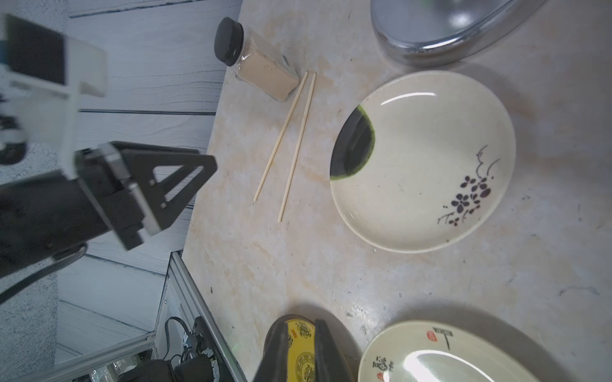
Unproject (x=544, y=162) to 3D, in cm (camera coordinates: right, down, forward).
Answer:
(17.1, -2.7, 15.1)

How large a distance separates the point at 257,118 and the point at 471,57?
0.957 ft

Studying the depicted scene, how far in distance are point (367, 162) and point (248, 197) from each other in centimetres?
22.7

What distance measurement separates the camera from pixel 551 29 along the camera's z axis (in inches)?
5.95

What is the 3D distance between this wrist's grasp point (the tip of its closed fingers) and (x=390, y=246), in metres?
0.137

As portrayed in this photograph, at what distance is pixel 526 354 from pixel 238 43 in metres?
0.364

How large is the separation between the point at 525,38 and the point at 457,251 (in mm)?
158

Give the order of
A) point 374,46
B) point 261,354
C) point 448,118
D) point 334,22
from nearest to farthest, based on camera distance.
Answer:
point 448,118 → point 374,46 → point 334,22 → point 261,354

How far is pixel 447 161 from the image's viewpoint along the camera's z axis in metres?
0.187

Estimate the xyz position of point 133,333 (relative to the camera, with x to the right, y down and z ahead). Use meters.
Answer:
(-0.477, 0.343, 0.603)

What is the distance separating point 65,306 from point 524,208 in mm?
768

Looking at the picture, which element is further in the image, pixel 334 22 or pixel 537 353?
pixel 334 22

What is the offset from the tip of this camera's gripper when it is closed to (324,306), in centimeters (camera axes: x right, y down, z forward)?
(2.8, 6.9, 17.3)

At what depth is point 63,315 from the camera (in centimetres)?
46.8

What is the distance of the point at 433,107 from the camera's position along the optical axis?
0.632 feet

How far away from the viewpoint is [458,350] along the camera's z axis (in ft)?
0.562

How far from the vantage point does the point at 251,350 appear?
0.359 meters

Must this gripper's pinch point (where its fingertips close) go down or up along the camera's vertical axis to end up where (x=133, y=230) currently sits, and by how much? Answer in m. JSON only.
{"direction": "up", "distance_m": 0.032}

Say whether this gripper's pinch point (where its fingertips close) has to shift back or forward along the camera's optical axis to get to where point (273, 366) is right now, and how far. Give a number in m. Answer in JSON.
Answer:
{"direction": "back", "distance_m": 0.028}

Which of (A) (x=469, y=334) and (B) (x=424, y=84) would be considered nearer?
(A) (x=469, y=334)

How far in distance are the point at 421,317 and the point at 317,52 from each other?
31.9cm

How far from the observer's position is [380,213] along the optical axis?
22.3 cm

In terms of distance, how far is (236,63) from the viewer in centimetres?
25.1

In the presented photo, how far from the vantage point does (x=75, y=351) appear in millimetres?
519

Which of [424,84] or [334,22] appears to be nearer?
[424,84]

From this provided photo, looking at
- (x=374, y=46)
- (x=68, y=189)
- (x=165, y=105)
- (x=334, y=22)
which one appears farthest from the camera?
(x=165, y=105)

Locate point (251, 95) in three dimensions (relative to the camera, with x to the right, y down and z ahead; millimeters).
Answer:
(-91, -179, 385)
